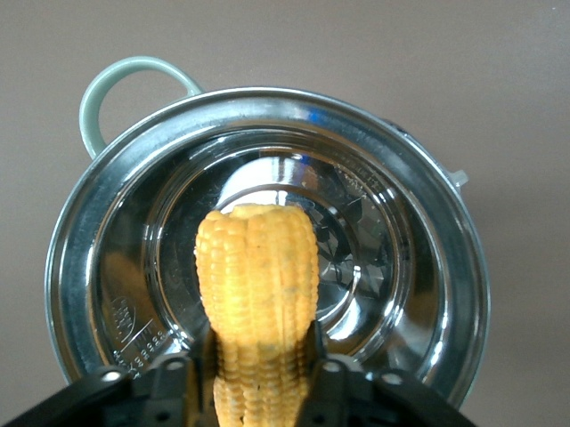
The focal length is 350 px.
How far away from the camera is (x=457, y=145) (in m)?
0.293

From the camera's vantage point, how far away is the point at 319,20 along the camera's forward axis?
28.5cm

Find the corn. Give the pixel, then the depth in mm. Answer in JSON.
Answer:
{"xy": [256, 276], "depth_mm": 134}

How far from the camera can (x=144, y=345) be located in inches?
8.62

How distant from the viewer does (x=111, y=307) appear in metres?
0.204

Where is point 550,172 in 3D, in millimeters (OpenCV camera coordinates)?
(225, -37, 292)

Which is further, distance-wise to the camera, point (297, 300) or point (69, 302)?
point (69, 302)

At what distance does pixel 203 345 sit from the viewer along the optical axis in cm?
13.3

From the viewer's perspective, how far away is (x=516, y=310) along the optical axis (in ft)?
1.017

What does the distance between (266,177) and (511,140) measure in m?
0.216

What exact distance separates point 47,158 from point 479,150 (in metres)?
0.388

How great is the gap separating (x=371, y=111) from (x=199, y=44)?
6.27 inches

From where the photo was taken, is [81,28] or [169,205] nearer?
[169,205]

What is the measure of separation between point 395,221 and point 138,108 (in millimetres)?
243

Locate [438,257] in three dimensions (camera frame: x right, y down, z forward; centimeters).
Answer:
(8.0, 2.3, 18.2)

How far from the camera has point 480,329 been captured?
17.7 cm

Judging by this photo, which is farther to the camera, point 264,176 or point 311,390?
point 264,176

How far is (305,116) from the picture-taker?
0.175 meters
